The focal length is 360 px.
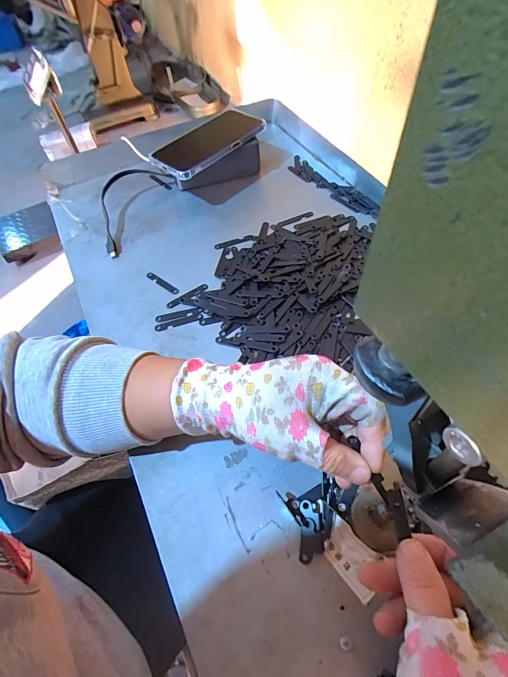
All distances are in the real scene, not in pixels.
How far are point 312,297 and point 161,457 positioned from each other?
8.69 inches

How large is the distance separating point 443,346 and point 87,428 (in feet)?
0.879

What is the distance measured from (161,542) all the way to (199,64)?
9.341 ft

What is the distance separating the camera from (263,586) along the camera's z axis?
25.5 centimetres

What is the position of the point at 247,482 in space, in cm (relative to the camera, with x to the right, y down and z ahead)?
(-0.5, 11.8, 29.7)

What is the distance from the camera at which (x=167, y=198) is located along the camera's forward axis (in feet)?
1.774

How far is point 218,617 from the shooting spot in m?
0.247

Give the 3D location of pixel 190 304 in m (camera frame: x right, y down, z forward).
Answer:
(-0.071, -0.038, 0.407)

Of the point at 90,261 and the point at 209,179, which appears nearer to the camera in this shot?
the point at 90,261

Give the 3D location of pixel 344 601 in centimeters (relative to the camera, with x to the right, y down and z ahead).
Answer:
(6.1, 17.9, 24.8)

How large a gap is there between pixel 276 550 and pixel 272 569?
0.040 feet

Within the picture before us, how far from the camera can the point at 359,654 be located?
23.1cm

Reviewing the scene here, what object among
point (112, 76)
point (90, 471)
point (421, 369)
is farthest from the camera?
point (112, 76)

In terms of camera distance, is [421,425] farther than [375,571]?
No

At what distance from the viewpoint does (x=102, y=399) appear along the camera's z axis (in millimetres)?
269

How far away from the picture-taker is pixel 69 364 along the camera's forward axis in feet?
0.927

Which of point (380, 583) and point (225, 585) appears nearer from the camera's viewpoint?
point (380, 583)

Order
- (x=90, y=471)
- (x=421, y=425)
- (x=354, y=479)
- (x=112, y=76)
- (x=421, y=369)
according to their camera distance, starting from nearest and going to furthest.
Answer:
1. (x=421, y=369)
2. (x=421, y=425)
3. (x=354, y=479)
4. (x=90, y=471)
5. (x=112, y=76)

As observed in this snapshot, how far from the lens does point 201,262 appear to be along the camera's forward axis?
448 millimetres

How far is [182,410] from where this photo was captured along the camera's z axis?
25.6cm

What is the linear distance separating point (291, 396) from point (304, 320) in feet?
0.535

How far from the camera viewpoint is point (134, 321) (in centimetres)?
40.2

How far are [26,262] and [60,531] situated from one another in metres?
1.591
